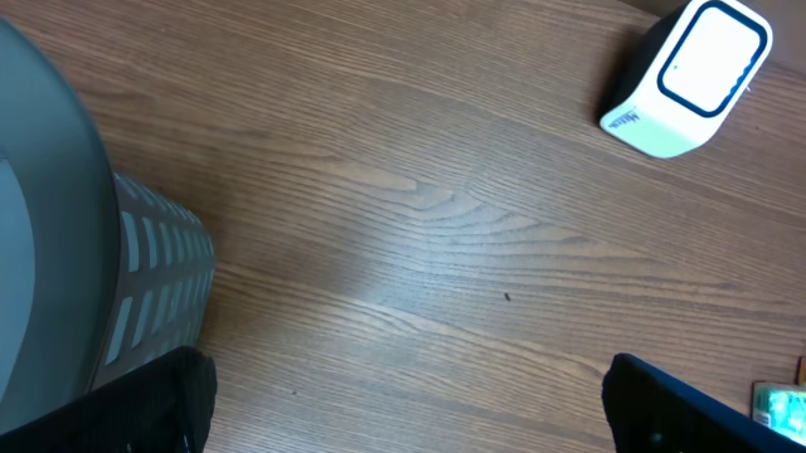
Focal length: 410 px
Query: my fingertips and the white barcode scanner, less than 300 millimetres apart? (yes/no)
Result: no
